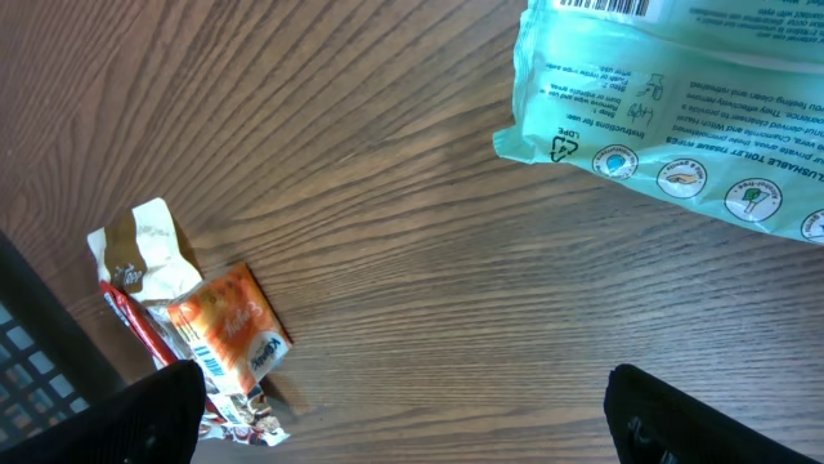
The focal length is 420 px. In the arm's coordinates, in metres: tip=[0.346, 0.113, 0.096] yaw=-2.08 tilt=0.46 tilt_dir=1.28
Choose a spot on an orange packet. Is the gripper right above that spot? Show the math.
Orange packet: pixel (222, 316)
Spot straight below the gripper: (517, 201)
Offset right in the image: about -0.168 m
Offset up in the image: about -0.104 m
Image right, in the arm's axes = (cos(yaw), sin(yaw)) = (cos(-2.08), sin(-2.08)) = (-0.487, -0.873)
Image up, in the arm's axes = (-sin(yaw), cos(yaw)) = (0.873, -0.487)
Move = offset right * image right + offset up * image up = -0.168 * (-0.487, -0.873) + (-0.104) * (0.873, -0.487) = (-0.009, 0.197) m
New position = tip + move = (0.346, 0.113) + (-0.009, 0.197) = (0.337, 0.310) m
Length of the move = sqrt((-0.009)^2 + 0.197^2) = 0.197 m
Lined up (within 0.02 m)? 0.197 >= 0.02, so no
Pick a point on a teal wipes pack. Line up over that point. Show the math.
Teal wipes pack: pixel (653, 103)
Spot straight below the gripper: (517, 201)
Offset right in the image: about 0.038 m
Offset up in the image: about 0.049 m
Image right, in the arm's axes = (cos(yaw), sin(yaw)) = (cos(-2.08), sin(-2.08)) = (-0.487, -0.873)
Image up, in the arm's axes = (-sin(yaw), cos(yaw)) = (0.873, -0.487)
Move = offset right * image right + offset up * image up = 0.038 * (-0.487, -0.873) + 0.049 * (0.873, -0.487) = (0.024, -0.057) m
New position = tip + move = (0.346, 0.113) + (0.024, -0.057) = (0.370, 0.056) m
Length of the move = sqrt(0.024^2 + (-0.057)^2) = 0.062 m
Already lined up (within 0.02 m)? 0.062 >= 0.02, so no
